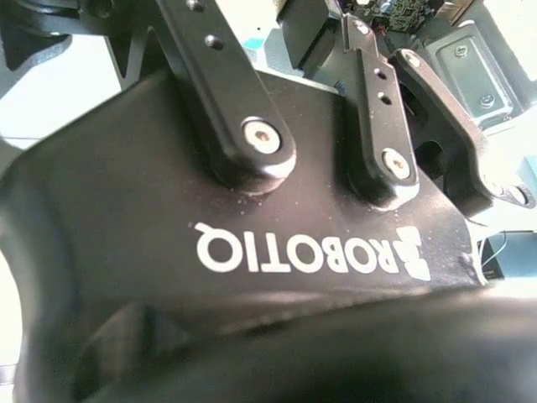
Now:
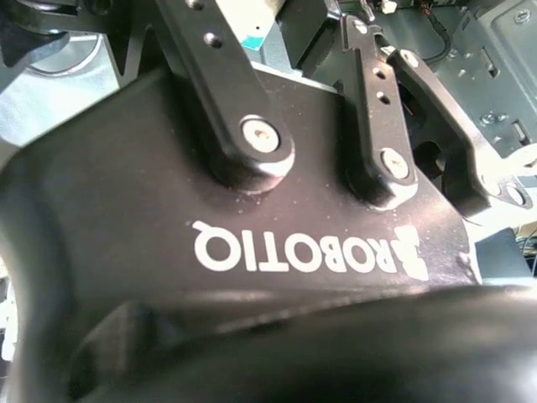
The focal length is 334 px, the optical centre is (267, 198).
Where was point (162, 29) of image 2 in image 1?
on the gripper
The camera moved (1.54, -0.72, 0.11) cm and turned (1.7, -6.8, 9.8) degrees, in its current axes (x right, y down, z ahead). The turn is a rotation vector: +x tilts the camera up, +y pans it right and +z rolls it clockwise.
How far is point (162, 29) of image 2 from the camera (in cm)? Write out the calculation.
In image 1: it moves with the camera, so can't triangulate
Depth by eye ≈ 7.2 cm
